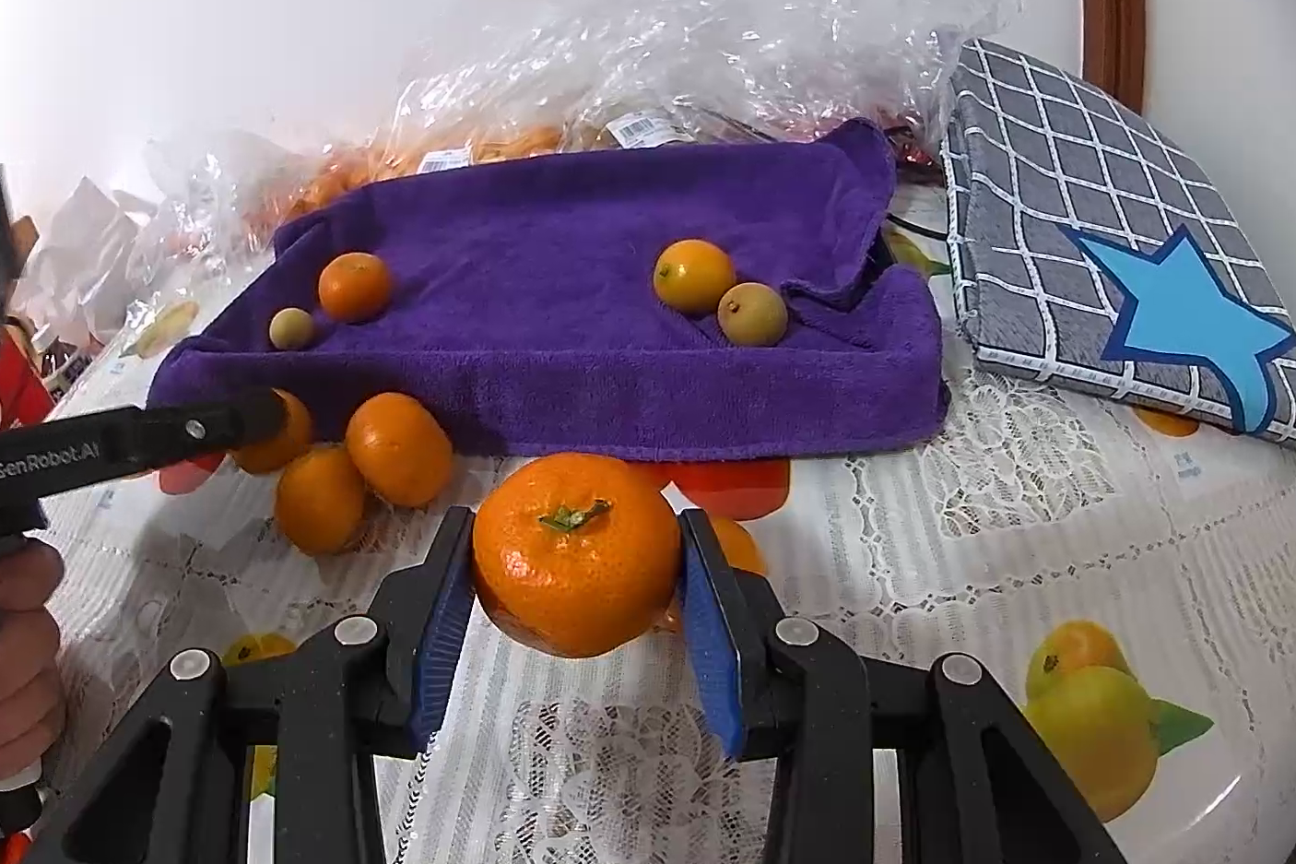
Which direction in the image, down or up, should the big orange at (577, 551) be moved toward the small yellow fruit at (751, 311)? Answer: Up
Tell me whether the big orange at (577, 551) has to head closer to the camera or farther from the camera to reach the purple towel at (526, 327). Answer: Farther
For the big orange at (577, 551) to reach the small yellow fruit at (751, 311), which depth direction relative to the camera is needed: farther or closer? Answer: Farther
Would the big orange at (577, 551) turn out narrow enough for fingers spreading to 10 centimeters? Answer: Yep
The purple towel at (526, 327) doesn't move. Which way, right or left, does the small yellow fruit at (751, 311) need to travel in the image to reach it? Answer: Left
Hey, in this wrist-cam shot, is the big orange at (577, 551) down or up from the purple towel at (526, 327)? Answer: Down
